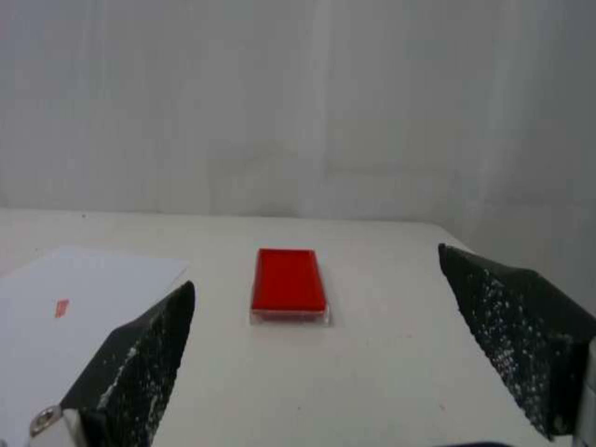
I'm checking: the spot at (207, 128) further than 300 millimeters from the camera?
yes
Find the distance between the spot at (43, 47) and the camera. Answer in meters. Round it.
0.50 meters
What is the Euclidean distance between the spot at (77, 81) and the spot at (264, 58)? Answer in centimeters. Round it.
33 centimeters
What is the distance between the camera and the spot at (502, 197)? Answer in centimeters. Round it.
58 centimeters
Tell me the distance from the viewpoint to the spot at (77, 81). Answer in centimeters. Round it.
52 centimeters
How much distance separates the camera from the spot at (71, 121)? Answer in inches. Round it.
21 inches
